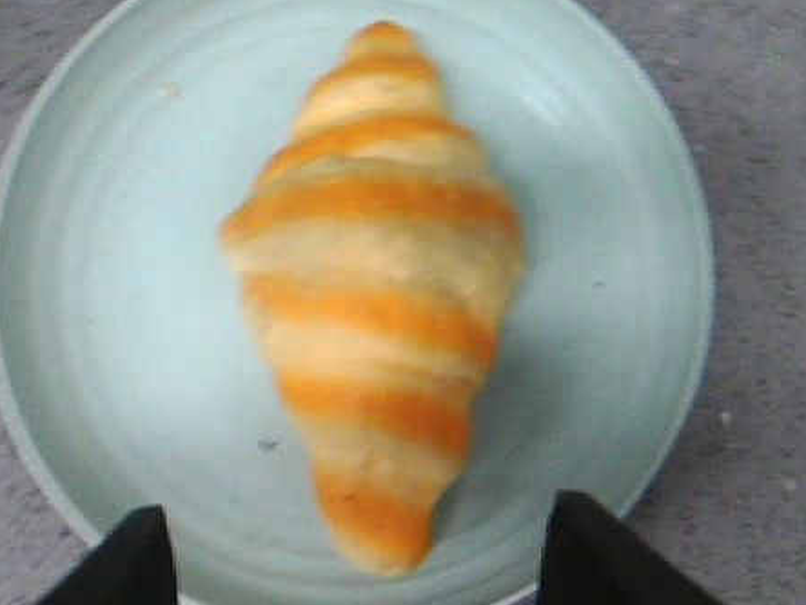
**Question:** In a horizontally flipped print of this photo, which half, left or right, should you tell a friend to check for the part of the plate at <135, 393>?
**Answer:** right

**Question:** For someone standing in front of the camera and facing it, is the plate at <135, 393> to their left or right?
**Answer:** right

